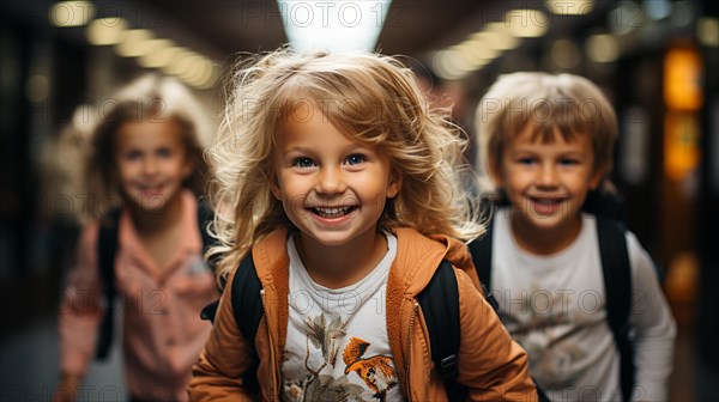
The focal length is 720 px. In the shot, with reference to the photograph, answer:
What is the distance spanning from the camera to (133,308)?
221 centimetres

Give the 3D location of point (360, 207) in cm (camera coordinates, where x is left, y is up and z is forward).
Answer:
(0, -1, 139)

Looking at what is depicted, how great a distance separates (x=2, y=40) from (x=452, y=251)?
22.7 feet

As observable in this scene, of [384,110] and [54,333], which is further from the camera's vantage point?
[54,333]

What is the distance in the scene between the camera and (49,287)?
7023mm

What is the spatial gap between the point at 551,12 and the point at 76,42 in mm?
6413

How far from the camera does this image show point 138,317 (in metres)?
2.20

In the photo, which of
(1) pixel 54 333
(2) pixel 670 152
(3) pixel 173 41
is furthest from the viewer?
(3) pixel 173 41

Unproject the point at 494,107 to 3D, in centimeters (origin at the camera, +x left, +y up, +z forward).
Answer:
(-35, 24, 186)

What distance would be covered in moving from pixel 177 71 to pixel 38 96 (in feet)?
22.8

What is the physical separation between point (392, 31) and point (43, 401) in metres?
9.33

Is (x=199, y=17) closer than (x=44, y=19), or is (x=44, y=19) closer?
(x=44, y=19)

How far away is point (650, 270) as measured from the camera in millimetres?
1769

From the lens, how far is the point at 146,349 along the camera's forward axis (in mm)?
2203

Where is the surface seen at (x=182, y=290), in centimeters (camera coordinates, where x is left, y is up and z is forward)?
(53, -27, 217)

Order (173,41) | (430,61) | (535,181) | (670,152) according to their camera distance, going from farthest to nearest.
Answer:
(430,61) → (173,41) → (670,152) → (535,181)

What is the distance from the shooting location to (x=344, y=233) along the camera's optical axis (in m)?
1.38

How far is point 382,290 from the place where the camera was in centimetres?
145

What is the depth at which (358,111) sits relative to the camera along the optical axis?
1.37 metres

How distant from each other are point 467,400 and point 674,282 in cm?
553

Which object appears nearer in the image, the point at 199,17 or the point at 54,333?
the point at 54,333

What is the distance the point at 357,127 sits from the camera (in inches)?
53.9

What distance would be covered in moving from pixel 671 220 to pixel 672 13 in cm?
264
